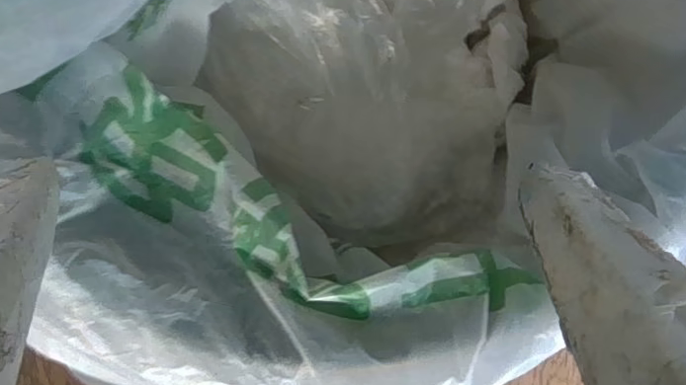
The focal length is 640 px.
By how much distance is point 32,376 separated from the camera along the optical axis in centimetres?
44.2

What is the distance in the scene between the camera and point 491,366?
14.1 cm

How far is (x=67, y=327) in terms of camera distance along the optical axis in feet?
0.401

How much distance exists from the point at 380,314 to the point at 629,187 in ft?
0.193

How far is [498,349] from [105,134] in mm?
95

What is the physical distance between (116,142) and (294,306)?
50 millimetres

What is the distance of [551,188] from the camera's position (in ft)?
0.367

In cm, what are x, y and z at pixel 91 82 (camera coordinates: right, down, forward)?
(-4.9, -2.2, 11.9)

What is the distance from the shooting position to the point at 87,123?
12.1 cm

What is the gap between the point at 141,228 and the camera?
128 mm

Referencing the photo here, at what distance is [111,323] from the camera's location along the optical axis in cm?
12.1

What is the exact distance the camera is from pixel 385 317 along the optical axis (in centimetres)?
14.2

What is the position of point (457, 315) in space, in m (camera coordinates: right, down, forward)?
(0.024, 0.027, 0.143)

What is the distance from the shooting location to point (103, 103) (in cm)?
12.0

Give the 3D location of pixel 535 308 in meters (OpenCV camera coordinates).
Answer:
(0.041, 0.026, 0.147)
